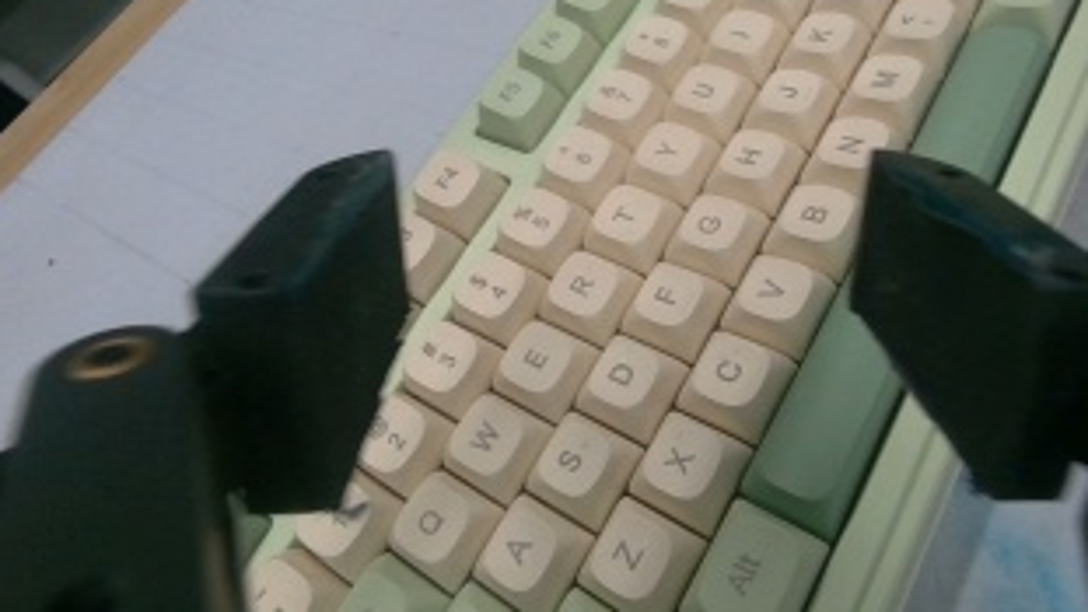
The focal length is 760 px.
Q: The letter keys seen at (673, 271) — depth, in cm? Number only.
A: 15.9
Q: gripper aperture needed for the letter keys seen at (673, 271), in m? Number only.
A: 0.016
